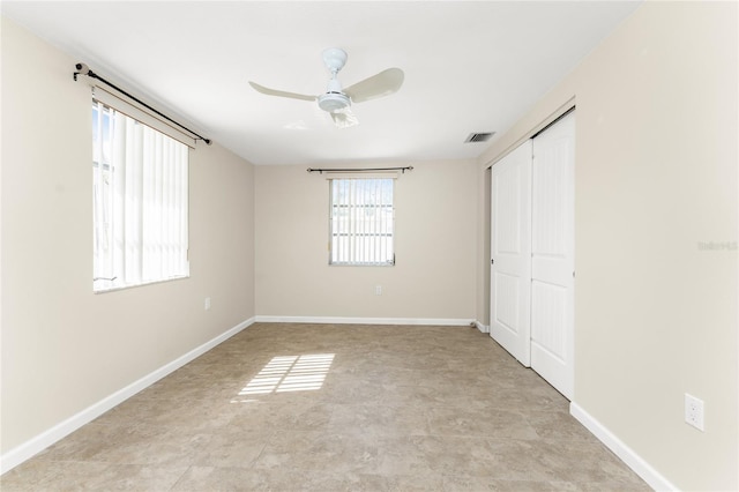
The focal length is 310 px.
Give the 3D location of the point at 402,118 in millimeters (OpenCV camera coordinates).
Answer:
(308, -1193, 2891)

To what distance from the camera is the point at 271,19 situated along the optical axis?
5.26 feet

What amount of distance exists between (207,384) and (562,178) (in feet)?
10.9

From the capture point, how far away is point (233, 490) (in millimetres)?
1440

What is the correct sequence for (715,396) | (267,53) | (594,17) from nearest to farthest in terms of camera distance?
(715,396) → (594,17) → (267,53)

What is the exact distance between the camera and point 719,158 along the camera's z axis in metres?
1.19

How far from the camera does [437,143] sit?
145 inches

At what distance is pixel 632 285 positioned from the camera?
5.23 ft

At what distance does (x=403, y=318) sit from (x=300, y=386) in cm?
222

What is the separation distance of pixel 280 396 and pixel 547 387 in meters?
2.14

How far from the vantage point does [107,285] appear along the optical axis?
222 centimetres

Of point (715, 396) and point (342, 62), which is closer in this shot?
point (715, 396)

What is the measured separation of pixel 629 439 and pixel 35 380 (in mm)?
3209

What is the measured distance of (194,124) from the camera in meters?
3.00

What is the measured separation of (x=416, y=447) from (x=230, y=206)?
3.39 m

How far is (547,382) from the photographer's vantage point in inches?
102

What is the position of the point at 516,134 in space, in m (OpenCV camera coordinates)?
(1.45, -1.10, 3.04)

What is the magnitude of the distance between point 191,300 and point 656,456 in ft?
11.8

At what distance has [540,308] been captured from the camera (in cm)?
275

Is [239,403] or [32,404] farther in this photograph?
[239,403]

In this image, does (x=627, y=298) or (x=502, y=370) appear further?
(x=502, y=370)

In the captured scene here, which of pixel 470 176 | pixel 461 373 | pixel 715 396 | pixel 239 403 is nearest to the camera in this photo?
pixel 715 396

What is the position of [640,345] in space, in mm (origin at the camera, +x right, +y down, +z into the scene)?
(1357, 501, 1549)
